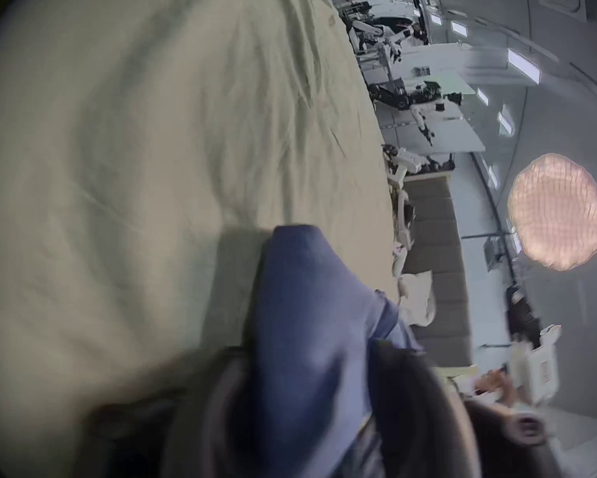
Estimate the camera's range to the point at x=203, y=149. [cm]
The depth is 8.0 cm.
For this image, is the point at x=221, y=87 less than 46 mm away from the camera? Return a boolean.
false
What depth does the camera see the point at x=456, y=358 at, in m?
It's 0.719 m away.
